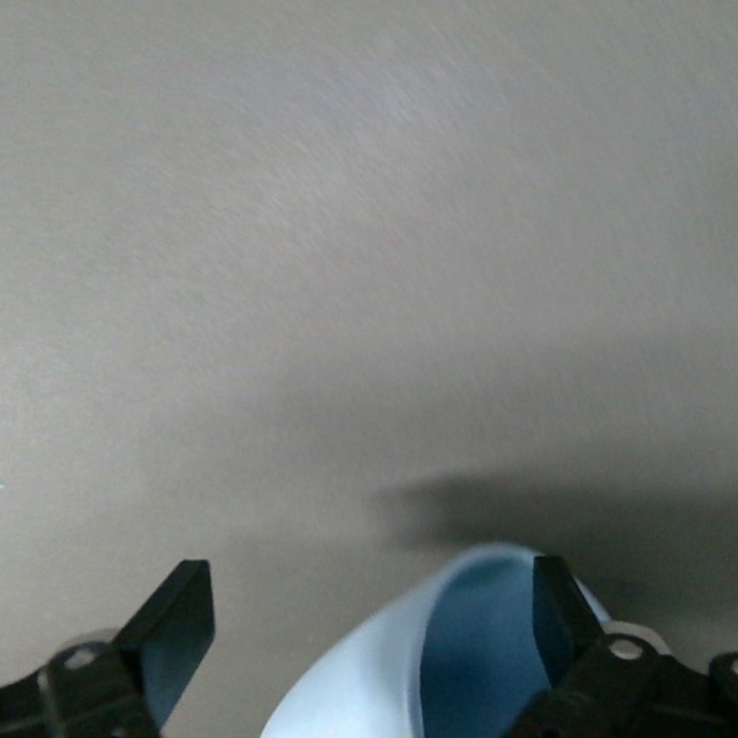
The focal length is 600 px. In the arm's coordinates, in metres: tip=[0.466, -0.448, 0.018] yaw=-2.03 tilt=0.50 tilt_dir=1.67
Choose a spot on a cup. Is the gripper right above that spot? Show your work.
Cup: at (448, 652)
Spot straight below the gripper: (374, 600)
Offset right in the image: about 0.016 m
Offset up in the image: about -0.024 m
Image right, in the arm's axes = (cos(yaw), sin(yaw)) = (cos(-2.03), sin(-2.03)) = (-0.443, -0.896)
Image up, in the arm's axes = (-sin(yaw), cos(yaw)) = (0.896, -0.443)
Move = offset right * image right + offset up * image up = 0.016 * (-0.443, -0.896) + (-0.024) * (0.896, -0.443) = (-0.029, -0.004) m
New position = tip + move = (0.466, -0.448) + (-0.029, -0.004) = (0.437, -0.452) m
Length of the move = sqrt((-0.029)^2 + (-0.004)^2) = 0.029 m
Lined up (within 0.02 m)? 0.029 >= 0.02, so no
